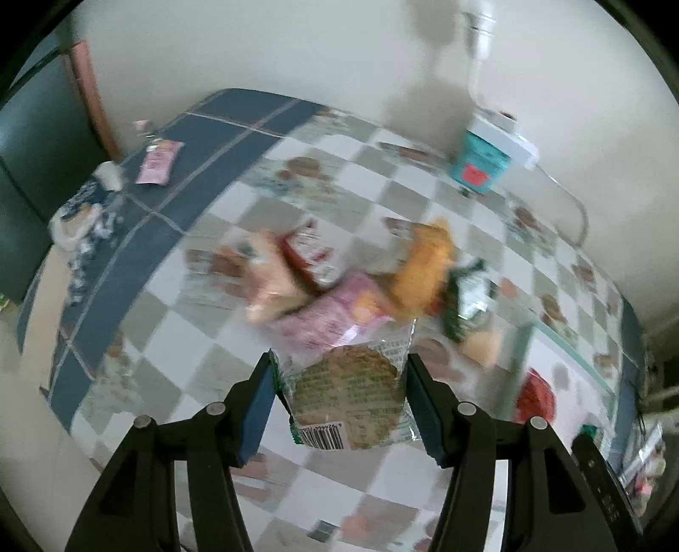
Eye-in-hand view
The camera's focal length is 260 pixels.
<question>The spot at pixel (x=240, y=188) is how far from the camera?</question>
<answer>Around 312 millimeters.</answer>
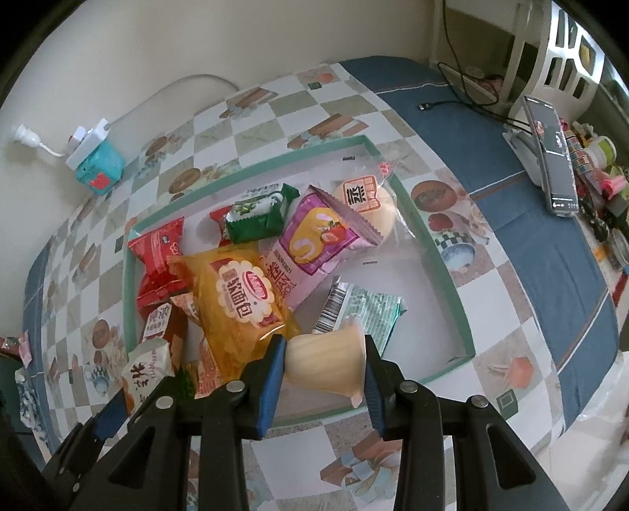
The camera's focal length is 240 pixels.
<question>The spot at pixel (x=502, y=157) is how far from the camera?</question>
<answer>Around 226 millimeters.</answer>
